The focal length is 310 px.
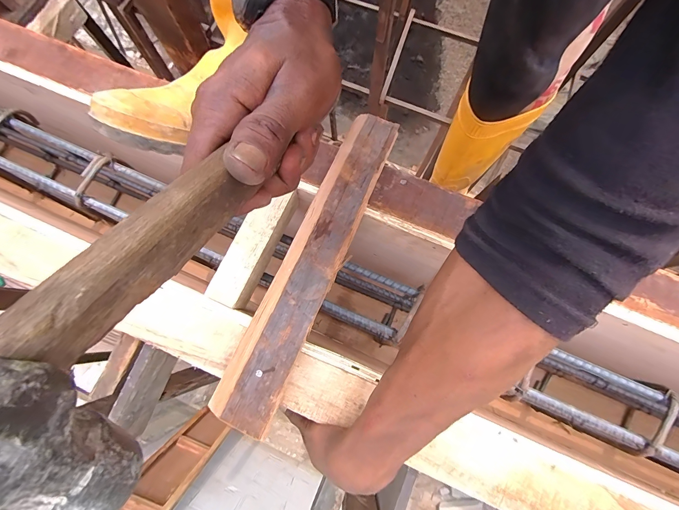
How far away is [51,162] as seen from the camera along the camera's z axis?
673 mm

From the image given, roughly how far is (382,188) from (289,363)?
215 millimetres

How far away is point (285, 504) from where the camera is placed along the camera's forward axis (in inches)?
87.26

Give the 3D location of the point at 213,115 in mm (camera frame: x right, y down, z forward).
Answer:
(-64, -71, 158)

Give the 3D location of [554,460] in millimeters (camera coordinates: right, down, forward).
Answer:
(207, 197, 301)

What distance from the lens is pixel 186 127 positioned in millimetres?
298

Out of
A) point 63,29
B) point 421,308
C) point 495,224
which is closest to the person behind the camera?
point 495,224

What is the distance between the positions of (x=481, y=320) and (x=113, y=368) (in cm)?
80.2

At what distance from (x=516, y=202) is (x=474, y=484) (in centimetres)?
27.9

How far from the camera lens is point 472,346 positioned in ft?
0.599

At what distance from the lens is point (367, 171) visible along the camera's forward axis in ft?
1.141

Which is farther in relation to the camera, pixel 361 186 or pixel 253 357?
pixel 361 186

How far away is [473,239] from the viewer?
197mm

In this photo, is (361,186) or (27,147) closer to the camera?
(361,186)

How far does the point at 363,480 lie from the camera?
0.821 feet

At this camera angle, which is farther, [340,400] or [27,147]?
[27,147]

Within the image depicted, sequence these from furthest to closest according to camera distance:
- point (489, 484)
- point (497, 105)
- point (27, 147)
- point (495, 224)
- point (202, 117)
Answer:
point (27, 147) > point (497, 105) > point (489, 484) > point (495, 224) > point (202, 117)

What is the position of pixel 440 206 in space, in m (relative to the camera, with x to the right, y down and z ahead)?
(0.115, -0.055, 0.357)

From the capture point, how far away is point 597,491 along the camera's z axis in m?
0.297

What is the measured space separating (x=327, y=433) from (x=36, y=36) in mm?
594

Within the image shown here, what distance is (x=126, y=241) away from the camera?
0.340ft

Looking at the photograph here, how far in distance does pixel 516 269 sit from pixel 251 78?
17.0 centimetres

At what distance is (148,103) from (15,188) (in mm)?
646
